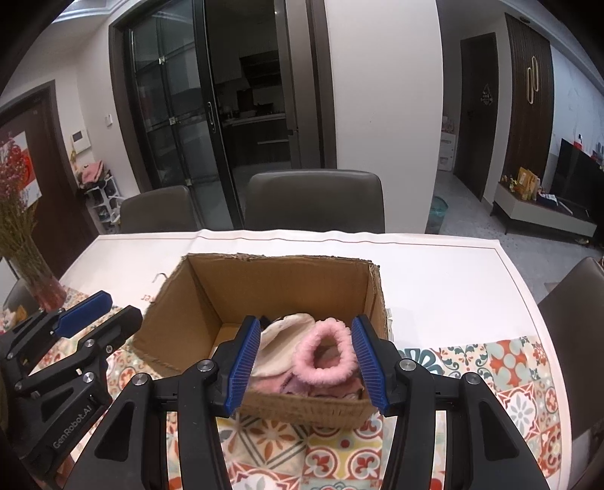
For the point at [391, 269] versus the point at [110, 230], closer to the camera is the point at [391, 269].
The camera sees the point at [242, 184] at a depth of 267 centimeters.
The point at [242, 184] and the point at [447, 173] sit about 286 centimeters from each other.
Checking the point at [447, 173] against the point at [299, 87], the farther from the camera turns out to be the point at [447, 173].
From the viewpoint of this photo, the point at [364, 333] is 11 centimeters away.
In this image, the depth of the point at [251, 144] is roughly 301 centimeters.
